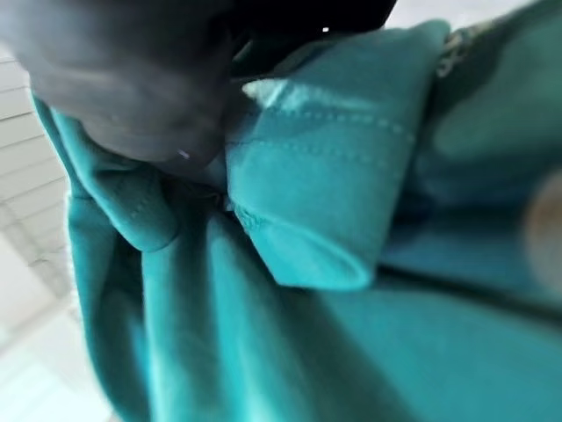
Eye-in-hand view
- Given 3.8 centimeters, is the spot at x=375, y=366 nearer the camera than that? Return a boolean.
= false
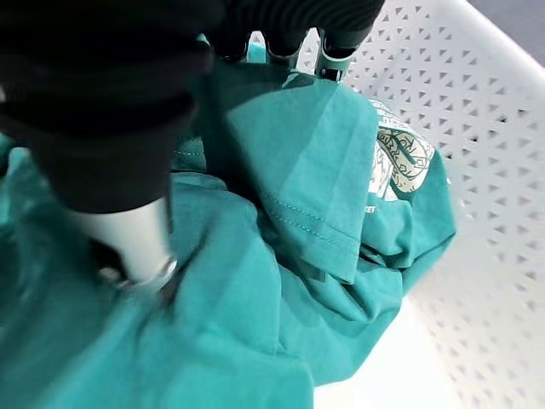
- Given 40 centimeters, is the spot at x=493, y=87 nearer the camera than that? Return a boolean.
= true
